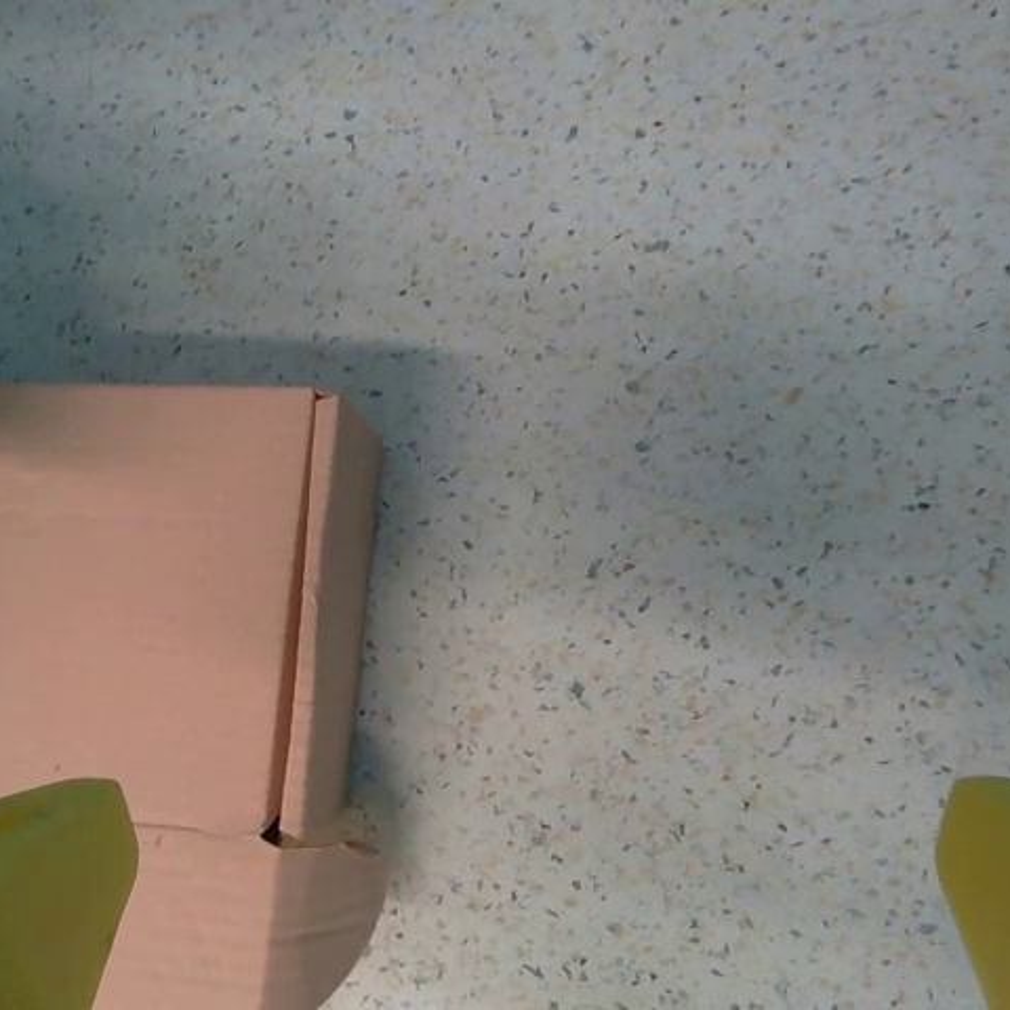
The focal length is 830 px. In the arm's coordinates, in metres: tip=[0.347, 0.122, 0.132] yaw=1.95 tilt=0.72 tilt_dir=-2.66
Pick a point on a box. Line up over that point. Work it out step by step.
Box: at (108, 583)
Spot straight below the gripper: (576, 771)
Error right in the image ≈ -0.106 m
Error up in the image ≈ 0.043 m
Image right, in the arm's axes = (cos(yaw), sin(yaw)) = (cos(1.95), sin(1.95)) = (-0.370, 0.929)
Image up, in the arm's axes = (-sin(yaw), cos(yaw)) = (-0.929, -0.370)
Move = error right × image right + error up × image up = -0.106 × (-0.370, 0.929) + 0.043 × (-0.929, -0.370) = (-0.001, -0.114) m
Goal = tip + move = (0.347, 0.122) + (-0.001, -0.114) = (0.346, 0.008) m
Length of the move = √((-0.001)² + (-0.114)²) = 0.114 m
Lined up already (within 0.02 m)? 0.114 ≥ 0.02, so no
